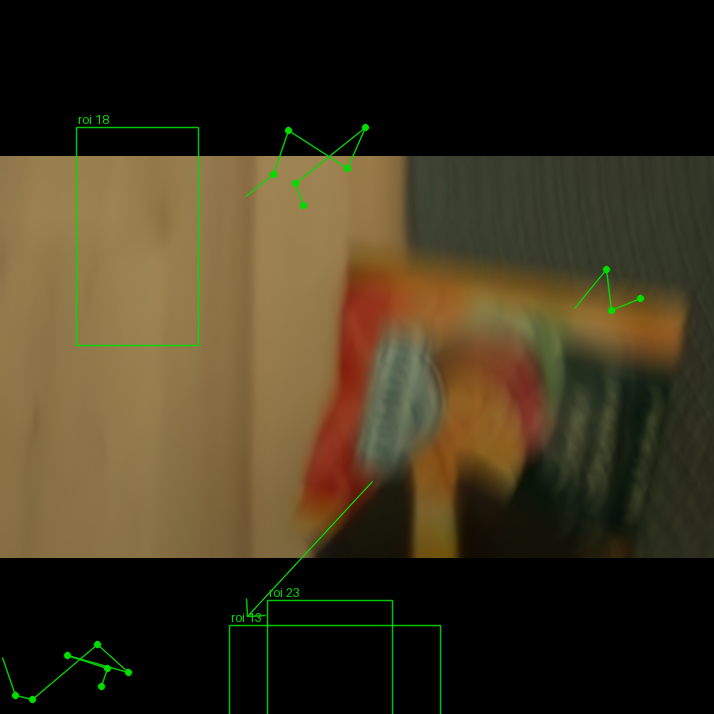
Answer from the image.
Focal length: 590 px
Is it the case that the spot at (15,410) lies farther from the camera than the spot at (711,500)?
Yes.
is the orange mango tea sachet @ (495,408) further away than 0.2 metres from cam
No.
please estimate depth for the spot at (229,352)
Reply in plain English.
The z-distance from the camera to the spot at (229,352) is 0.146 metres.
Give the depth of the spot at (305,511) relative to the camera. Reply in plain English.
The estimated depth of the spot at (305,511) from the camera is 0.137 metres.
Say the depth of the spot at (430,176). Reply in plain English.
From where the picture was taken, the spot at (430,176) is about 0.147 metres away.
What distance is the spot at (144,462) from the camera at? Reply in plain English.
The depth of the spot at (144,462) is 0.143 metres.
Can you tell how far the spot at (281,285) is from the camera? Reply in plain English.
The camera sees the spot at (281,285) at a depth of 0.148 metres.
